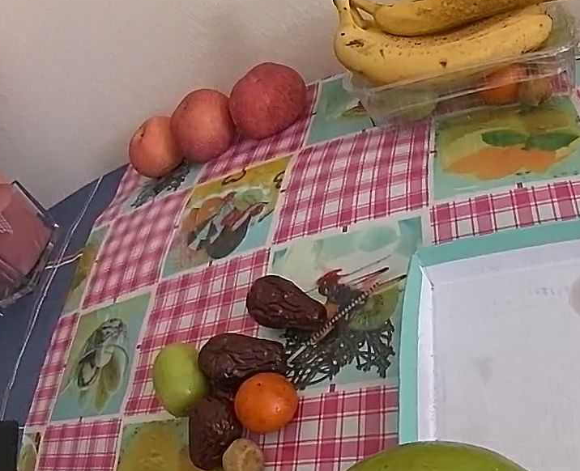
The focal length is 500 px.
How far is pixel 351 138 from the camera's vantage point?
0.433 meters

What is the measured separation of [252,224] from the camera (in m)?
0.407

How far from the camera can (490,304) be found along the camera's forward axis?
252 mm

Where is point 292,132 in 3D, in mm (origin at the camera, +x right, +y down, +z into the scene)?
(-1, -103, 492)

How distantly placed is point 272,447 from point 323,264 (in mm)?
128

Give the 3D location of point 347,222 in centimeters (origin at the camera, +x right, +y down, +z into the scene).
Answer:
(4.0, -0.9, 34.9)

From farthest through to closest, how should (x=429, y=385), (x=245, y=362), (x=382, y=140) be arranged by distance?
1. (x=382, y=140)
2. (x=245, y=362)
3. (x=429, y=385)

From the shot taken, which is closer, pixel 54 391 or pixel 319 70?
pixel 54 391

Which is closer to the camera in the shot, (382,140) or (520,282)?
(520,282)

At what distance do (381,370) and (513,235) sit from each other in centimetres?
10.4

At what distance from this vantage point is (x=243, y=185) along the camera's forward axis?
455mm

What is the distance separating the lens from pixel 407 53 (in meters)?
0.349

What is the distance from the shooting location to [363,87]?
367 millimetres

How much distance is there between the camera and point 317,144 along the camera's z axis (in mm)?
452

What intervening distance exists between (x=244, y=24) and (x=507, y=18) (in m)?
0.283

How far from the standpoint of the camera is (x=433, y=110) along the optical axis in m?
0.379

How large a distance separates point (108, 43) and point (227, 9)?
159mm

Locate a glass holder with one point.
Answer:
[31,257]
